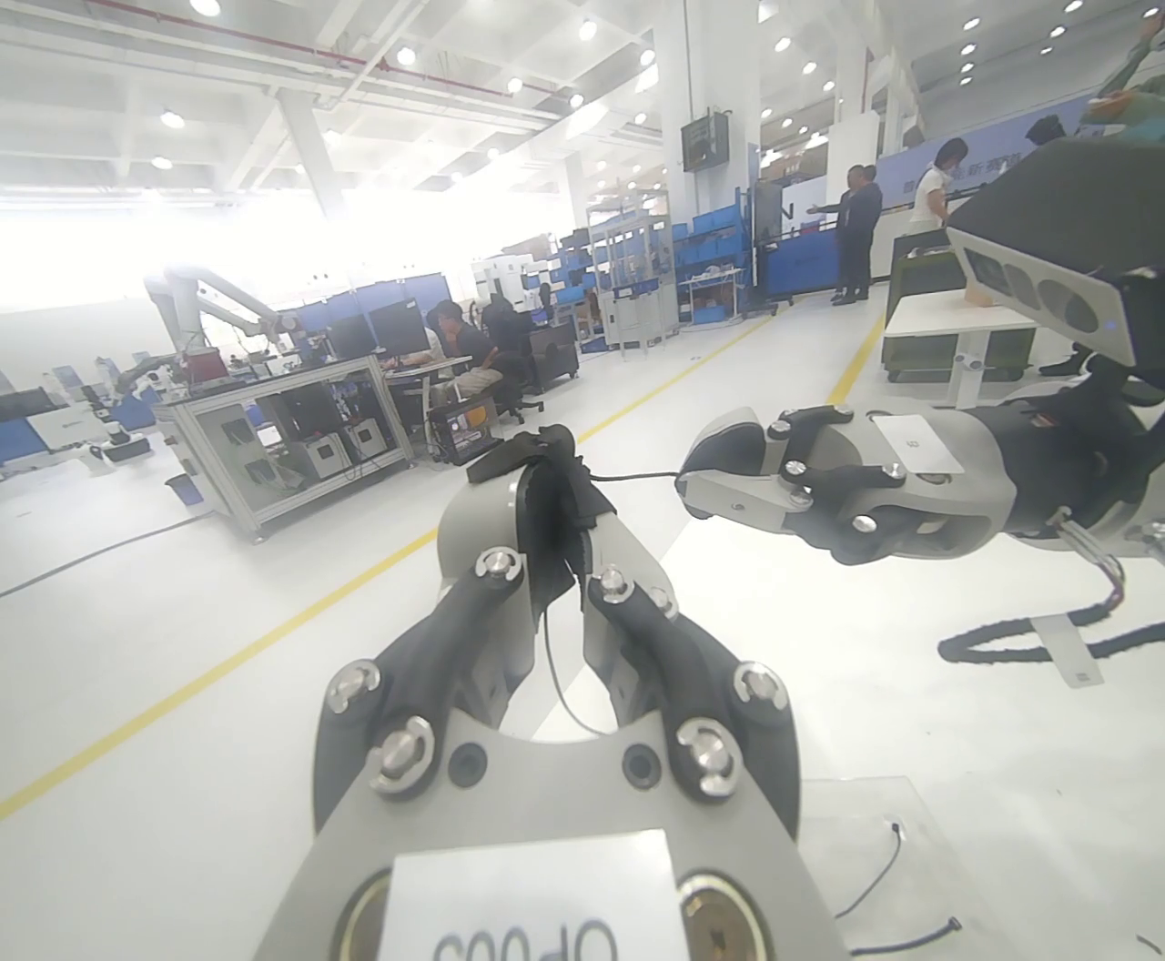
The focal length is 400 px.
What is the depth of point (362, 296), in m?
3.455
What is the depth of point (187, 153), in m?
4.858
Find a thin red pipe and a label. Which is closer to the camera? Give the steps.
Thin red pipe: pixel (240, 35), depth ≈ 375.9 cm
Label: pixel (580, 899), depth ≈ 4.7 cm
Depths: 4.7 < 375.9
Closer to the camera: label
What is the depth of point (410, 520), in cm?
246.3
